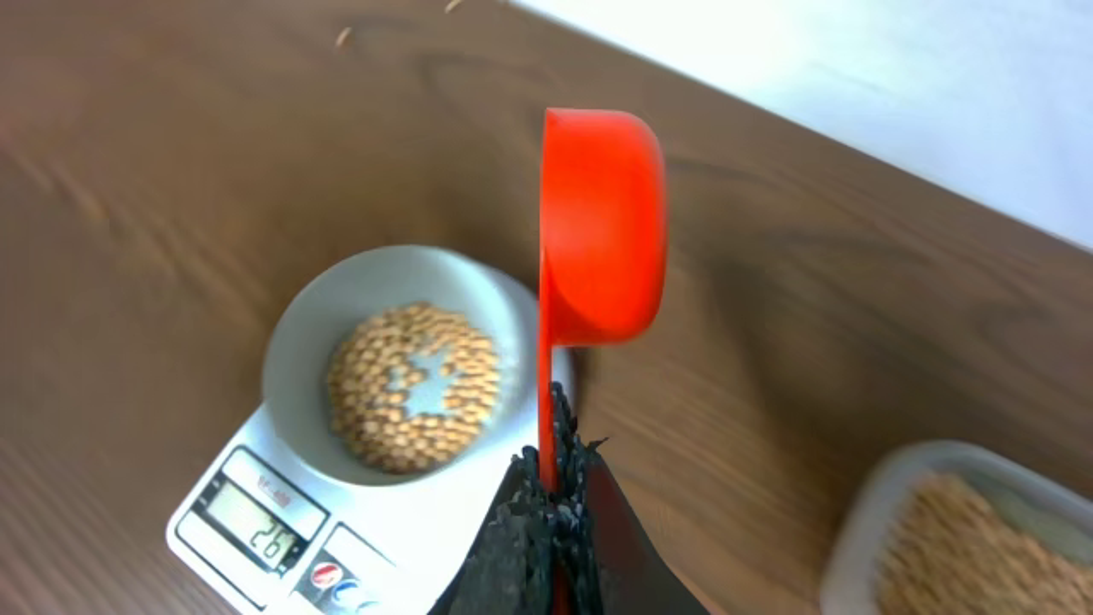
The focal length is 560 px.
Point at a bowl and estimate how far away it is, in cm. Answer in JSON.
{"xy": [393, 275], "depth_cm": 29.2}
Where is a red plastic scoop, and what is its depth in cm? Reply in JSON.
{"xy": [605, 241], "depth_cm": 10.1}
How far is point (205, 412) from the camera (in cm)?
33.3
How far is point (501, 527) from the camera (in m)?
0.075
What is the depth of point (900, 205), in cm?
39.1
